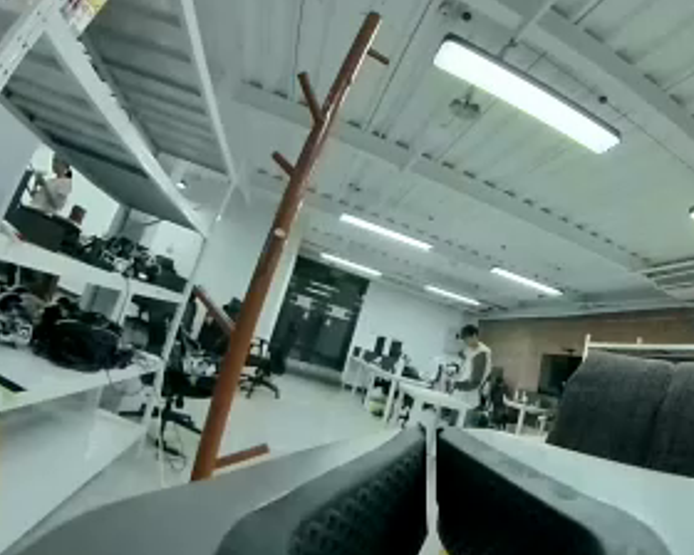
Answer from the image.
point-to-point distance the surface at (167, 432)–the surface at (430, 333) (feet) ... 11
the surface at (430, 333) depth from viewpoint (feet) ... 16
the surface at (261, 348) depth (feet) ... 17
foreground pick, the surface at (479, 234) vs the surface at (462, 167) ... surface at (462, 167)
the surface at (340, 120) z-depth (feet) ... 11
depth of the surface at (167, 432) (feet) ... 9
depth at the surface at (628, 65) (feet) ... 5
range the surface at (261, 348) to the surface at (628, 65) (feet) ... 17
